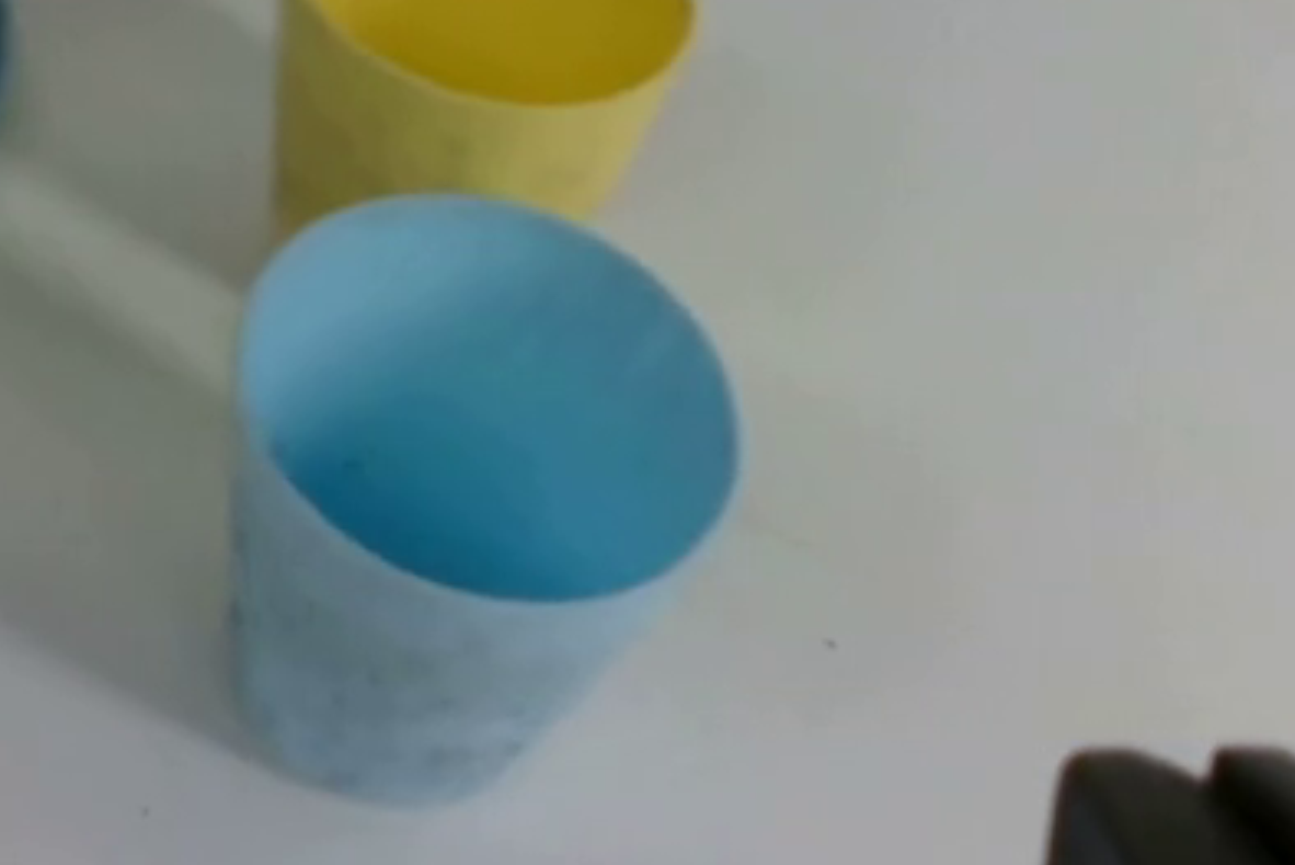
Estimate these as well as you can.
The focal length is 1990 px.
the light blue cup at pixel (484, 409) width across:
0.074 meters.
